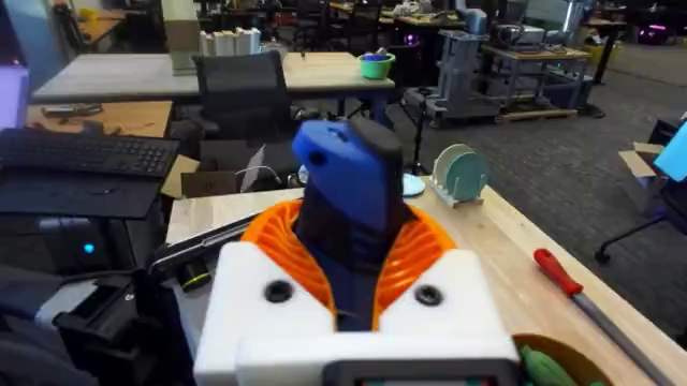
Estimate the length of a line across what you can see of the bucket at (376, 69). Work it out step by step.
True size: about 18.3 cm
Edge pixels: (361, 66), (390, 66)
Size in the image = 390 - 361 = 29 px
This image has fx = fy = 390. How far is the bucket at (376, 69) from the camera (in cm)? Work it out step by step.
Distance from the camera = focal length * true size / size in the image = 390 * 18.3 / 29 = 246.1 cm
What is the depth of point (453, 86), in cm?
417.4
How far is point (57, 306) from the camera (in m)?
0.35
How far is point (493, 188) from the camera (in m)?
2.93
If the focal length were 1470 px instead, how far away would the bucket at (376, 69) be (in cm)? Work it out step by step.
Distance from the camera = focal length * true size / size in the image = 1470 * 18.3 / 29 = 927.6 cm
